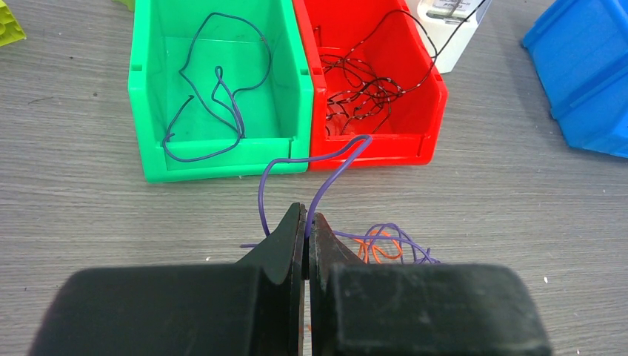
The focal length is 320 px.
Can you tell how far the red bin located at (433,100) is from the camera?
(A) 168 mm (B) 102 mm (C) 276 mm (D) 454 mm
(C) 276 mm
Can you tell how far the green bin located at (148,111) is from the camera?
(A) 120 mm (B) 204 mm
(B) 204 mm
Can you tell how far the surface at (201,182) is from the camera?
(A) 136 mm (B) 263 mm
(B) 263 mm
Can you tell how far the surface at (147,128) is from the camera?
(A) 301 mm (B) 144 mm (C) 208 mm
(C) 208 mm
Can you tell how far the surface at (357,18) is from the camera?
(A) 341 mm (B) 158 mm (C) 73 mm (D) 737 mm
(A) 341 mm
